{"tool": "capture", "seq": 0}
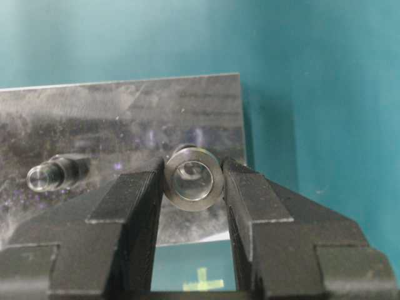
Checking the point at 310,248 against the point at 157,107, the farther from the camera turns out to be the point at 157,107.
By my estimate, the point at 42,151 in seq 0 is 23.4 cm from the camera.
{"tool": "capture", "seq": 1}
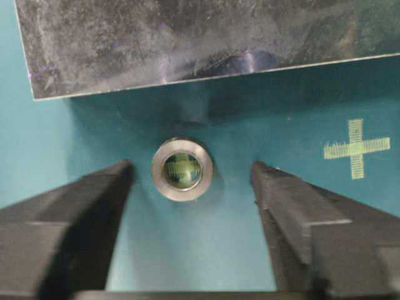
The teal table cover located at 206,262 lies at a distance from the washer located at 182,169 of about 4.3 cm.
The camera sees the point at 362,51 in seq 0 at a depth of 26.9 cm.
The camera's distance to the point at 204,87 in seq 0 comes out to 23.9 cm.
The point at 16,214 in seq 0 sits 23.5 cm from the camera.
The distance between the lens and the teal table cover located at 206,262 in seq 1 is 17.7 cm.
